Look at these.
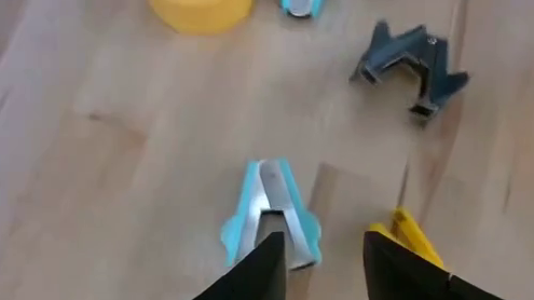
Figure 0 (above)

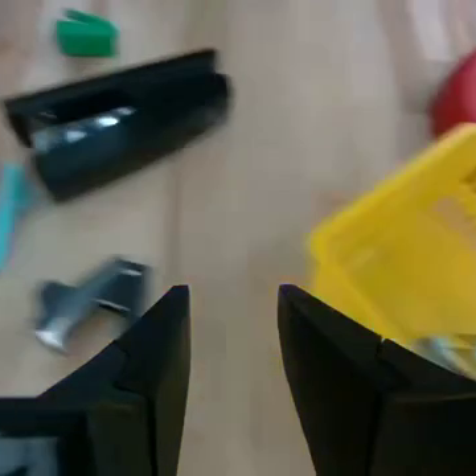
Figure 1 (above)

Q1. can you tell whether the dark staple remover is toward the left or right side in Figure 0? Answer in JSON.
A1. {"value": "right"}

